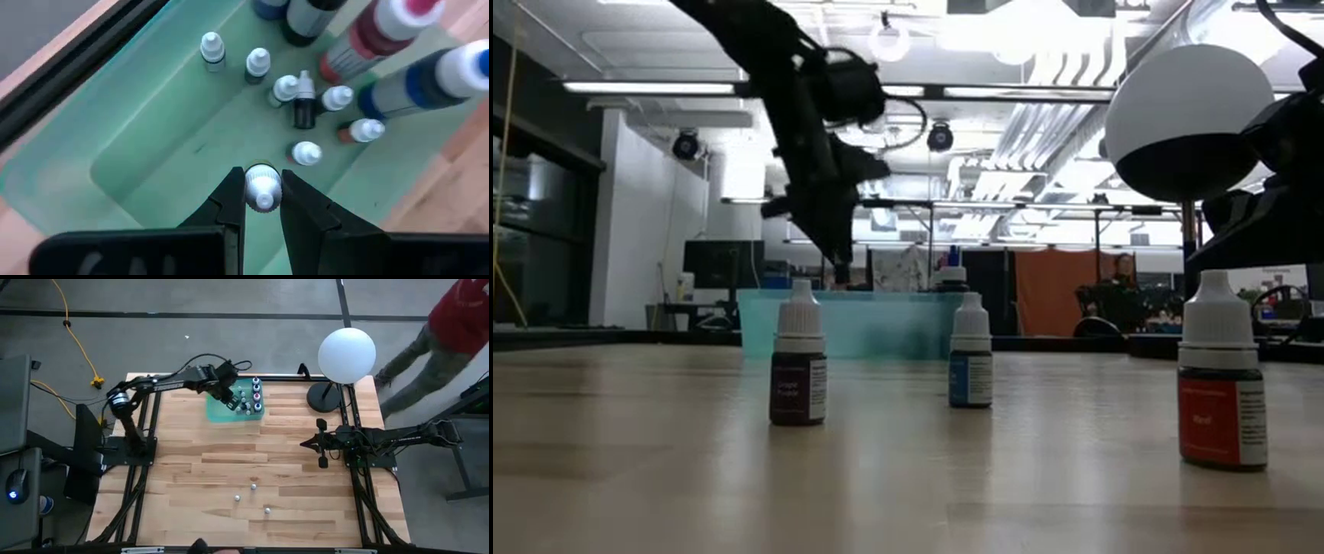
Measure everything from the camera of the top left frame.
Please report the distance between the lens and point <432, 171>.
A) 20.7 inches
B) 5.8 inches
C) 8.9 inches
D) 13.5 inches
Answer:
C) 8.9 inches
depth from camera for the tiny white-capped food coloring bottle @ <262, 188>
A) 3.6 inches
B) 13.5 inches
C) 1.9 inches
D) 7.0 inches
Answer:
A) 3.6 inches
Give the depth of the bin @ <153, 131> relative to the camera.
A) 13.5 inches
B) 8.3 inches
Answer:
B) 8.3 inches
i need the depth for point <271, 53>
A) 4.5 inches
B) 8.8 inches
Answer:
B) 8.8 inches
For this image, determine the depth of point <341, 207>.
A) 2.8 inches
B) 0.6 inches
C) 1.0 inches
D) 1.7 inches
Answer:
A) 2.8 inches
